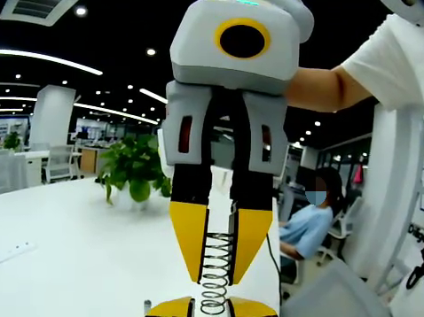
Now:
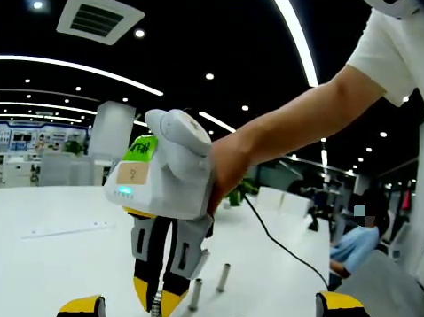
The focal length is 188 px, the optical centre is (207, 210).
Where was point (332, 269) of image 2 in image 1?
[283, 252]
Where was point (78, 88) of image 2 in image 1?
[18, 76]
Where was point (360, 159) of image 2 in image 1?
[308, 132]
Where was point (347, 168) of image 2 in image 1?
[293, 140]
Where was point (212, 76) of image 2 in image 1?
[153, 51]
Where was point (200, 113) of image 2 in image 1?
[140, 90]
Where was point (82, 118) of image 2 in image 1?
[23, 106]
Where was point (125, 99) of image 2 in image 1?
[65, 82]
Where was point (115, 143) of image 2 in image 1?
[54, 129]
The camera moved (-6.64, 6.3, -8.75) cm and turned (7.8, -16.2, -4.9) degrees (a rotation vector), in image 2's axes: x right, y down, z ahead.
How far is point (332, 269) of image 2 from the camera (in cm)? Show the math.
Same point in image 1: (283, 252)
Lens distortion: too large to triangulate
Depth ≈ 89.7 cm
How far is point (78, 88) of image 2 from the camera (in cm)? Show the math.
Same point in image 1: (18, 76)
Lens distortion: too large to triangulate
Depth ≈ 351.0 cm
